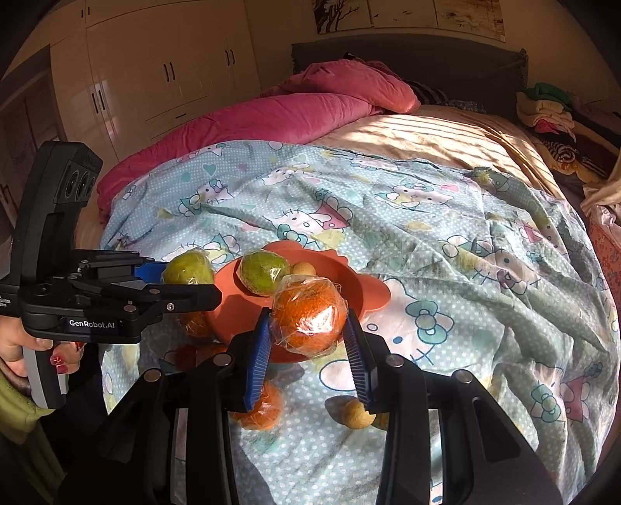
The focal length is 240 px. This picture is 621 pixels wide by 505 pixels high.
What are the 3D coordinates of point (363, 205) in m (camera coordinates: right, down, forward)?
(0.079, -0.072, 0.327)

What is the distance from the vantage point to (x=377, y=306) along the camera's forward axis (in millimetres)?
180

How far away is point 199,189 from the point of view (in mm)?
396

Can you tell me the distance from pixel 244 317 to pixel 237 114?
1.859 feet

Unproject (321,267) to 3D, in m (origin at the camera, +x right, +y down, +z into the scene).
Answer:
(0.014, 0.011, 0.242)

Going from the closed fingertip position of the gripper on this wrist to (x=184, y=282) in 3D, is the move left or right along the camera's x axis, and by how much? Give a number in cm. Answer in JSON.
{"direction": "left", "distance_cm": 8.7}

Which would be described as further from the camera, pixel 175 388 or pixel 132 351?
pixel 132 351

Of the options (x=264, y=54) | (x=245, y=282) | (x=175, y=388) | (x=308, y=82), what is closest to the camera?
(x=175, y=388)

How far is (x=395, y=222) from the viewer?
290mm

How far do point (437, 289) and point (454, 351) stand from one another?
0.190 feet

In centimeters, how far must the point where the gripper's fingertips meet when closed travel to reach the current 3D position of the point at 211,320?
9.7

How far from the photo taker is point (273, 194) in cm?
37.1

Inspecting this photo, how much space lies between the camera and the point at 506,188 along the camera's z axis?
0.307 metres

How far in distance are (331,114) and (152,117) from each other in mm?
2034

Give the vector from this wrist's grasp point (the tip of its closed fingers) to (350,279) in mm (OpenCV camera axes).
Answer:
(37, -16, 86)

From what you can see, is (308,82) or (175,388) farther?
(308,82)

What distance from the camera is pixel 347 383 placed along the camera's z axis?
0.507 ft

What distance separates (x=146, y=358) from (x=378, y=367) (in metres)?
0.239

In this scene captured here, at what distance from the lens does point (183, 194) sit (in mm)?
390

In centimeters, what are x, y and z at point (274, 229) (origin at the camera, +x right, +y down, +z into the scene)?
(-4.3, -3.4, 30.0)

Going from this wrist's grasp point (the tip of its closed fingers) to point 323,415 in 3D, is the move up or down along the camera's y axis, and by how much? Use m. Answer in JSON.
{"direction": "down", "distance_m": 0.080}

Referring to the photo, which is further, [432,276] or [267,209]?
[267,209]

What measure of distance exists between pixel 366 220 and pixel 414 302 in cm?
11.8

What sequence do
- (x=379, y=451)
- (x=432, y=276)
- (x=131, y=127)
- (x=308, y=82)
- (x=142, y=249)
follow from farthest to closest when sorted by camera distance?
(x=131, y=127)
(x=308, y=82)
(x=142, y=249)
(x=432, y=276)
(x=379, y=451)

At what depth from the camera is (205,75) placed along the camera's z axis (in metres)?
1.794

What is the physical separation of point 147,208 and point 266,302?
1.011 ft

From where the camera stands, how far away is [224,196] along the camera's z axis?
1.269 ft
